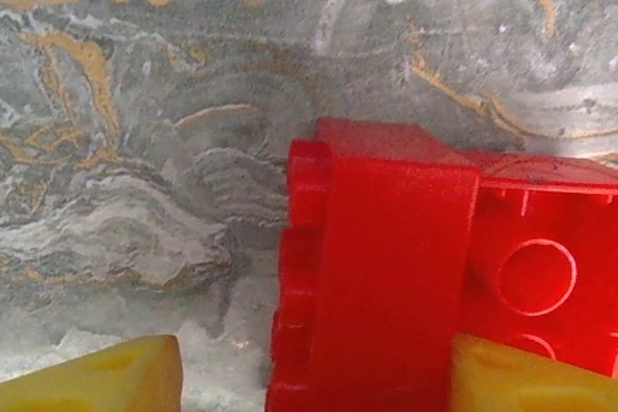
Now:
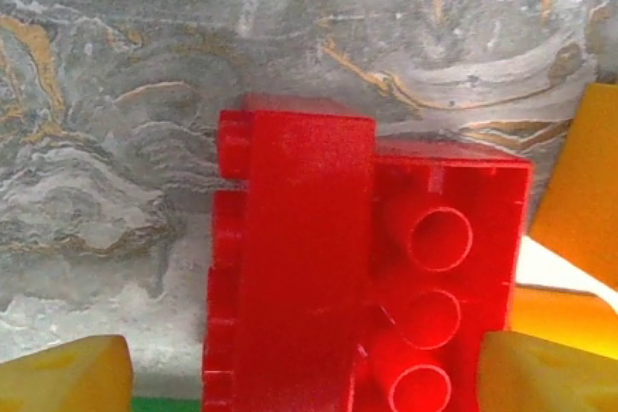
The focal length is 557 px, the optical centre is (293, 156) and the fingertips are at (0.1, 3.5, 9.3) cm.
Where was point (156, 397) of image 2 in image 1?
out of view
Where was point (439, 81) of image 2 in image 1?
[547, 105]
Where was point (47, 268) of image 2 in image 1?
[101, 302]
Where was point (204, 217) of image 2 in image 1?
[270, 254]
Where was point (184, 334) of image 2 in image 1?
[245, 378]
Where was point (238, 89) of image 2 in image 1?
[312, 114]
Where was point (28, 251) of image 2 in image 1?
[82, 283]
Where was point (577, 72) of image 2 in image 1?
out of view
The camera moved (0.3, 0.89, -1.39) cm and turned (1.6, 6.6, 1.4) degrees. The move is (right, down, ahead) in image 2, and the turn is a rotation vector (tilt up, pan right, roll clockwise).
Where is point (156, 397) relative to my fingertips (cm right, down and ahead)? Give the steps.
Same point in image 1: out of view, so can't triangulate
Estimated depth ~ 12.5 cm
Right of the camera = (x - centre x) * depth / focal length = (156 - 293) * 12.5 / 557 = -3.1 cm
Down from the camera = (y - centre y) * depth / focal length = (397 - 156) * 12.5 / 557 = 5.4 cm
From the fingertips = (right, down, depth) - fingertips = (-3.1, 5.4, 12.5) - (0.1, 3.5, 9.3) = (-3.2, 1.9, 3.2) cm
If I closed now, would that point be between the fingertips? no
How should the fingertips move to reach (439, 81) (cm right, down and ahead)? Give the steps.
Same point in image 1: (547, 105)
Lens distortion: small
With the camera's turn undone = (547, 105) rotated by (-1.6, -6.6, -1.4) degrees = (472, 117)
Shift in y = 117 - 81 = 36 px
Pixels from centre = 117 - 156 = -39 px
Depth = (focal length * move down - pixels from centre * move ahead) / shift = (557 * 0.89 - (-39) * (-1.39)) / 36 = (495.73 - 54.21) / 36 = 441.52 / 36 = 12.3 cm
Right of the camera = (x - centre x) * depth / focal length = (439 - 293) * 12.3 / 557 = 3.2 cm
Down from the camera = (y - centre y) * depth / focal length = (81 - 156) * 12.3 / 557 = -1.7 cm
From the fingertips = (right, down, depth) - fingertips = (3.2, -1.7, 12.3) - (0.1, 3.5, 9.3) = (3.1, -5.2, 3.0) cm
If I closed now, would that point be between the fingertips? no
